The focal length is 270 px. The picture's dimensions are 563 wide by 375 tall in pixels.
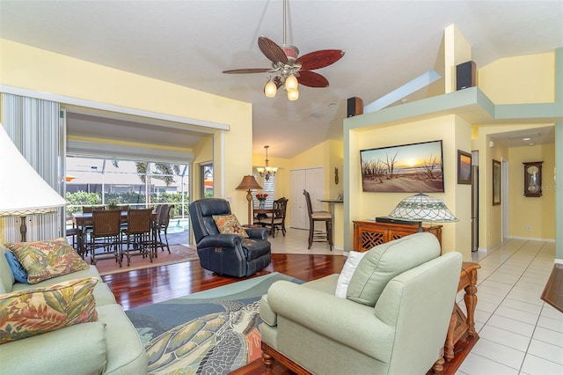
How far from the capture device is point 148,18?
10.3 ft

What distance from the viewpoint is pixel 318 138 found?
8.18 m

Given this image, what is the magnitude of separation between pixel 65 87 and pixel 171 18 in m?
1.82

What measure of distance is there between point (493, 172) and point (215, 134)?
594cm

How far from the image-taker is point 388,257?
140 centimetres

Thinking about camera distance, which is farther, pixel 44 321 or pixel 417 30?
pixel 417 30

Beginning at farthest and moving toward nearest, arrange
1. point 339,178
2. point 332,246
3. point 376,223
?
1. point 339,178
2. point 332,246
3. point 376,223

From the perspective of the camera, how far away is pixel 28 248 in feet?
7.67

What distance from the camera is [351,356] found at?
1368 mm

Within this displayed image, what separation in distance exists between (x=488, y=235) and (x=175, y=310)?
594cm

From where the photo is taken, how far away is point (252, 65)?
4.27 metres

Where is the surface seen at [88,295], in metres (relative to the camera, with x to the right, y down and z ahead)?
(-0.81, 0.45, 1.15)

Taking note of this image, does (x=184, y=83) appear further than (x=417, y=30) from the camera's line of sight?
Yes

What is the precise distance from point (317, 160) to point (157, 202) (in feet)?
16.6

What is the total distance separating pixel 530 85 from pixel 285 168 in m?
6.54

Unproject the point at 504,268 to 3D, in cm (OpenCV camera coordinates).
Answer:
(342, 125, 421)

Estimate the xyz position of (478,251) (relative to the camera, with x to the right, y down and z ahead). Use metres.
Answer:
(3.94, 1.27, 5.47)

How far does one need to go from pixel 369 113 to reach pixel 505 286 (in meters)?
3.07

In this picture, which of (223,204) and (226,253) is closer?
(226,253)

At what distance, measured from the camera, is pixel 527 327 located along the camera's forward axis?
7.97ft

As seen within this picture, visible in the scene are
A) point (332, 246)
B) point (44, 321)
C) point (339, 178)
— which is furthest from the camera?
point (339, 178)

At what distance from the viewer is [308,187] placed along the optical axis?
358 inches

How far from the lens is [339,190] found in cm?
870
